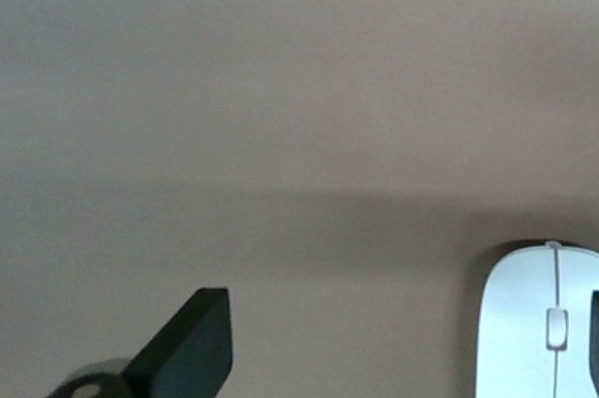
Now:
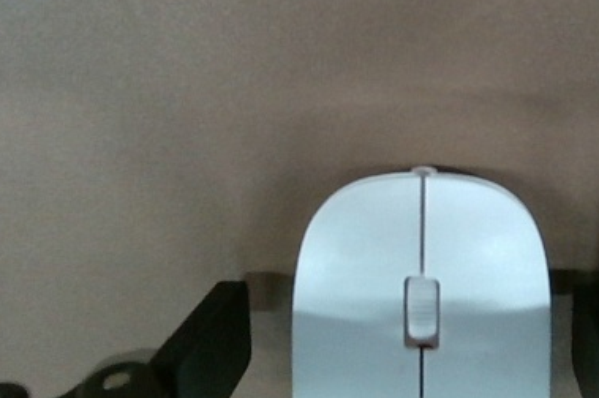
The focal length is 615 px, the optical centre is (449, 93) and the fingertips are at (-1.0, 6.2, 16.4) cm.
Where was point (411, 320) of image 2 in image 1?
[550, 333]
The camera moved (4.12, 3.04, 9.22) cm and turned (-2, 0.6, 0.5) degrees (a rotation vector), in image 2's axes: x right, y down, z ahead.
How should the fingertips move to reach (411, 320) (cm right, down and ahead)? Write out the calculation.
Same point in image 1: (550, 333)
Lens distortion: small
Without the rotation = (550, 333) rotated by (2, -0.6, -0.5) degrees = (544, 307)
Disparity in x = 544 - 411 = 133 px
Pixels from centre = 544 - 449 = 95 px
Depth = (focal length * move right - pixels from centre * move ahead) / disparity = (615 * 4.12 - 95 * 9.22) / 133 = (2533.8 - 875.9) / 133 = 1657.9 / 133 = 12.5 cm
Right of the camera = (x - centre x) * depth / focal length = (411 - 449) * 12.5 / 615 = -0.8 cm
Down from the camera = (y - centre y) * depth / focal length = (320 - 93) * 12.5 / 615 = 4.6 cm
From the fingertips = (right, down, depth) - fingertips = (-0.8, 4.6, 12.5) - (-1.0, 6.2, 16.4) = (0.2, -1.6, -3.9) cm
If I closed now, would that point be between the fingertips? no
